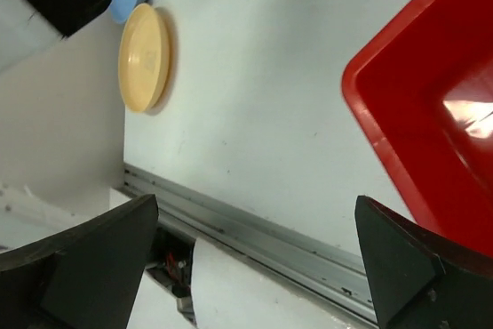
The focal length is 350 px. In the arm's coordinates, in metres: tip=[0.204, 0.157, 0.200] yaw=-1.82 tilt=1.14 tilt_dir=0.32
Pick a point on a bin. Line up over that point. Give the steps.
Bin: at (456, 117)
Spot straight below the gripper: (390, 190)
Gap right in the picture ≈ 0.010 m
Gap up in the picture ≈ 0.051 m
Picture right, in the arm's axes = (cos(yaw), sin(yaw)) = (cos(-1.82), sin(-1.82)) = (-0.247, -0.969)
Picture up, in the arm's axes = (-sin(yaw), cos(yaw)) = (0.969, -0.247)
Move = gap right × picture right + gap up × picture up = 0.010 × (-0.247, -0.969) + 0.051 × (0.969, -0.247) = (0.047, -0.022) m
Goal = tip + move = (0.204, 0.157) + (0.047, -0.022) = (0.251, 0.135) m
Distance to move = √(0.047² + (-0.022)²) = 0.052 m
Lined up already (within 0.02 m)? 0.052 ≥ 0.02, so no
